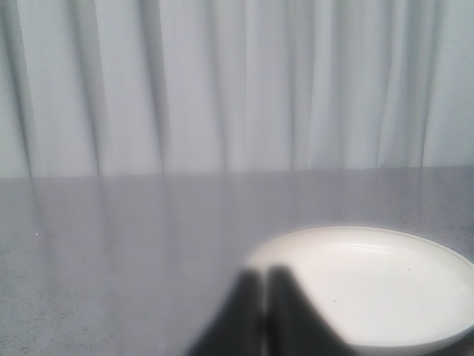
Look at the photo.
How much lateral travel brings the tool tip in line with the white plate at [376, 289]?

Right by 0.103 m

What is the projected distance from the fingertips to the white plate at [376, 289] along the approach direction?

Around 0.211 m

